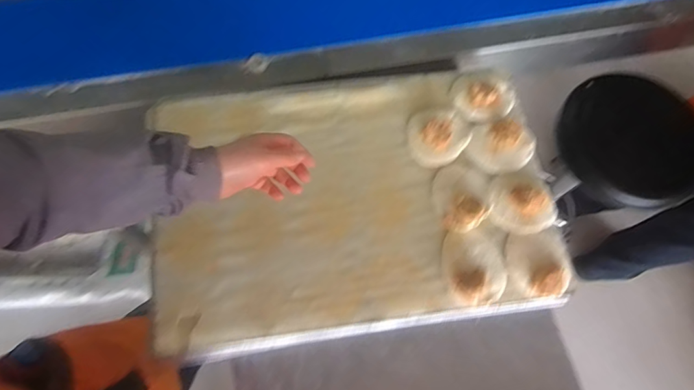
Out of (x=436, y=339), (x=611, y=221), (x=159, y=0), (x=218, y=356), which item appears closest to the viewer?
(x=218, y=356)

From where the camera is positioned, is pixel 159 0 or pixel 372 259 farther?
pixel 159 0

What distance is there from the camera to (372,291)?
0.620 meters

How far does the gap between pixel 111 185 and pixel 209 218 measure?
0.803 ft

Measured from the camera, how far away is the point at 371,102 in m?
0.714

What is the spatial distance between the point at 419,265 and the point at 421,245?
31 mm

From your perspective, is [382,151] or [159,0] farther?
[159,0]

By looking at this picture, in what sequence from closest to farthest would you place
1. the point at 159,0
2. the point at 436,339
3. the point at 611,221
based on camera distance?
the point at 436,339
the point at 159,0
the point at 611,221

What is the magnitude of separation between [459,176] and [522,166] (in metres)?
0.109

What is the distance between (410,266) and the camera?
63.0 centimetres

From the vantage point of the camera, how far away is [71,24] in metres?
0.923

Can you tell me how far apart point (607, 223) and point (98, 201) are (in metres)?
1.472

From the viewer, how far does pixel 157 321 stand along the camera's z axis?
58.9 centimetres

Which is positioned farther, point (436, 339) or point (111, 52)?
point (111, 52)

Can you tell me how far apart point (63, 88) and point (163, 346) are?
1.569ft

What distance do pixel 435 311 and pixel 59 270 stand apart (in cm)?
132.1

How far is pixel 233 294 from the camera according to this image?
616 millimetres

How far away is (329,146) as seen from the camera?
27.12 inches

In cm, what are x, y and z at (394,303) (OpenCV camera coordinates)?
(6.6, 15.4, 61.5)

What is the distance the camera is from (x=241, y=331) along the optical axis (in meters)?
0.601

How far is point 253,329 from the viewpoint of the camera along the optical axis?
601 mm

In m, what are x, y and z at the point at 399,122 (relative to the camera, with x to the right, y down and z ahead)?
(0.086, -0.117, 0.704)

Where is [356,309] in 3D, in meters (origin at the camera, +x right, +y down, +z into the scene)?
(0.013, 0.161, 0.610)
